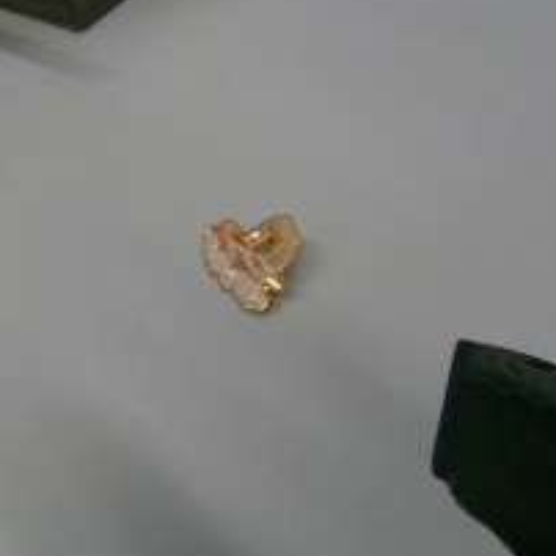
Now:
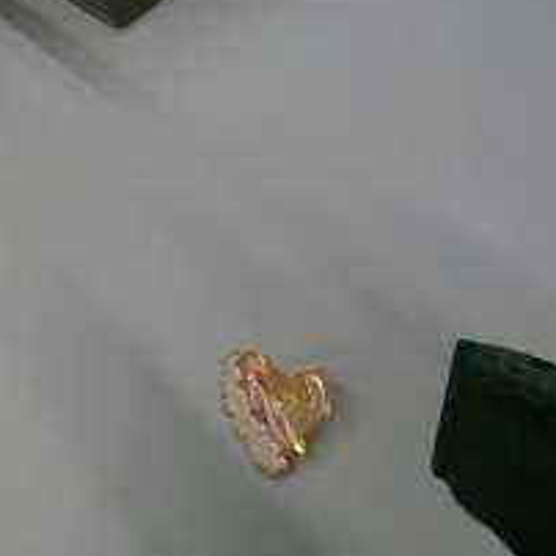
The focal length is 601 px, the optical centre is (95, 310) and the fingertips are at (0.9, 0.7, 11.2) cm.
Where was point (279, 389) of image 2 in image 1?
[254, 241]
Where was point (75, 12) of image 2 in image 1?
[38, 25]
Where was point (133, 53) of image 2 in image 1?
[95, 47]
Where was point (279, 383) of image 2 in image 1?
[254, 237]
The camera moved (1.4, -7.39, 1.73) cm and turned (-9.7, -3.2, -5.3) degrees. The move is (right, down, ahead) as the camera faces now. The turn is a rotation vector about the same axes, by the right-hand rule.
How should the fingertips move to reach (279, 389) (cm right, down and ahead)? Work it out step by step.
In image 1: (254, 241)
Lens distortion: small
With the camera's turn undone = (254, 241) rotated by (9.7, 3.2, 5.3) degrees = (307, 150)
Shift in y = 150 - 389 = -239 px
Pixels from centre = 150 - 310 = -160 px
Depth = (focal length * move down - pixels from centre * move ahead) / shift = (601 * (-7.39) - (-160) * 1.73) / (-239) = (-4441.39 - (-276.8)) / (-239) = -4164.59 / (-239) = 17.4 cm
Right of the camera = (x - centre x) * depth / focal length = (279 - 95) * 17.4 / 601 = 5.3 cm
Down from the camera = (y - centre y) * depth / focal length = (389 - 310) * 17.4 / 601 = 2.3 cm
Offset = (right, down, depth) - fingertips = (5.3, 2.3, 17.4) - (0.9, 0.7, 11.2) = (4.4, 1.6, 6.2) cm
Between the fingers? no
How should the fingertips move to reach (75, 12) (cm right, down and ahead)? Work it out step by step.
In image 1: (38, 25)
Lens distortion: small
With the camera's turn undone = (38, 25) rotated by (9.7, 3.2, 5.3) degrees = (102, -114)
Shift in y = -114 - 12 = -126 px
Pixels from centre = -114 - 310 = -424 px
Depth = (focal length * move down - pixels from centre * move ahead) / shift = (601 * (-7.39) - (-424) * 1.73) / (-126) = (-4441.39 - (-733.52)) / (-126) = -3707.87 / (-126) = 29.4 cm
Right of the camera = (x - centre x) * depth / focal length = (75 - 95) * 29.4 / 601 = -1.0 cm
Down from the camera = (y - centre y) * depth / focal length = (12 - 310) * 29.4 / 601 = -14.6 cm
Offset = (right, down, depth) - fingertips = (-1.0, -14.6, 29.4) - (0.9, 0.7, 11.2) = (-1.9, -15.3, 18.2) cm
Between the fingers? no
